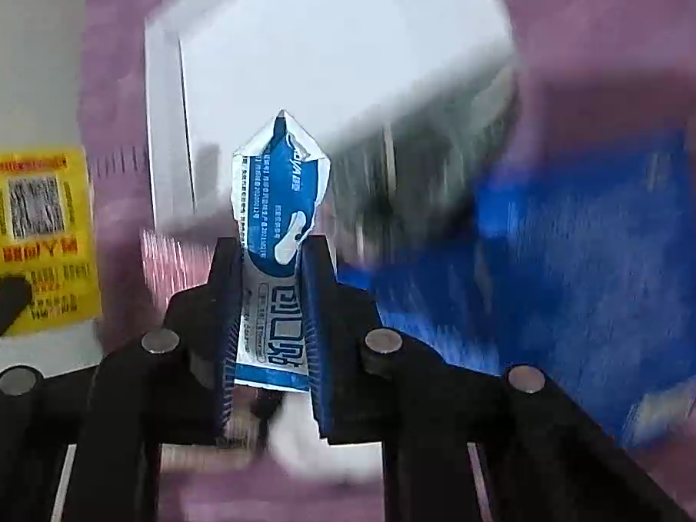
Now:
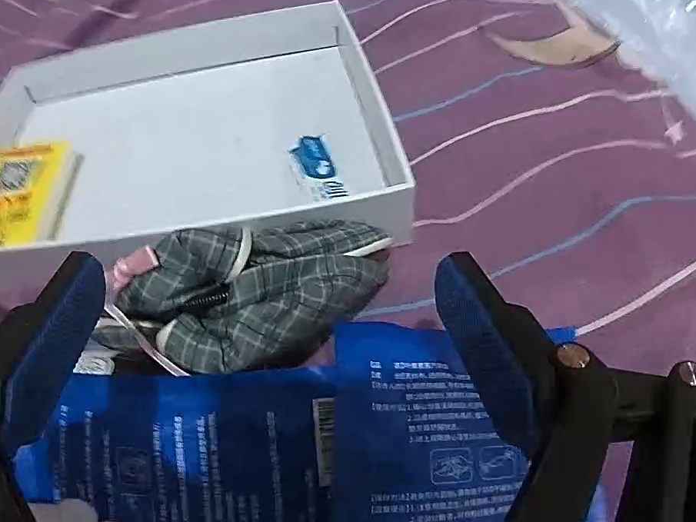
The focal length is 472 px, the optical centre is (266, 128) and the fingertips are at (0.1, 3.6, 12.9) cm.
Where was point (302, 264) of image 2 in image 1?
[440, 151]
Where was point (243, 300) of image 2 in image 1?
[405, 196]
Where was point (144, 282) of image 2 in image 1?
[339, 213]
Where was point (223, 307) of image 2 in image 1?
[393, 206]
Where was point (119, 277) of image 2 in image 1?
[319, 212]
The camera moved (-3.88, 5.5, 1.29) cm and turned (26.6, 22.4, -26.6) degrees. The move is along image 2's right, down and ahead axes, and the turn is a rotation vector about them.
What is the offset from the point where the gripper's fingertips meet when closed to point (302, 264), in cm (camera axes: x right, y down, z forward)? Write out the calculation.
Match in image 1: (440, 151)
Lens distortion: small
Corrected for the turn = (440, 151) rotated by (-26.6, -22.4, 26.6) degrees = (177, 424)
Parallax in y = 424 - 264 = 160 px
Pixels from centre = 424 - 128 = 296 px
Depth = (focal length · move down - pixels from centre · move ahead) / parallax = (472 · 5.5 - 296 · 1.29) / 160 = (2596 - 381.84) / 160 = 2214.16 / 160 = 13.8 cm
Right of the camera ≈ 1.1 cm
Down from the camera ≈ 4.2 cm
From the fingertips = (right, down, depth) - fingertips = (1.1, 4.2, 13.8) - (0.1, 3.6, 12.9) = (1.0, 0.6, 0.9) cm
Between the fingers? maybe
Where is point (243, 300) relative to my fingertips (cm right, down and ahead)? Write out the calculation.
Match in image 1: (405, 196)
Lens distortion: small
Corrected for the turn = (405, 196) rotated by (-26.6, -22.4, 26.6) degrees = (116, 470)
Parallax in y = 470 - 300 = 170 px
Pixels from centre = 470 - 128 = 342 px
Depth = (focal length · move down - pixels from centre · move ahead) / parallax = (472 · 5.5 - 342 · 1.29) / 170 = (2596 - 441.18) / 170 = 2154.82 / 170 = 12.7 cm
Right of the camera ≈ -0.7 cm
Down from the camera ≈ 4.9 cm
From the fingertips = (right, down, depth) - fingertips = (-0.7, 4.9, 12.7) - (0.1, 3.6, 12.9) = (-0.8, 1.3, -0.2) cm
Between the fingers? maybe
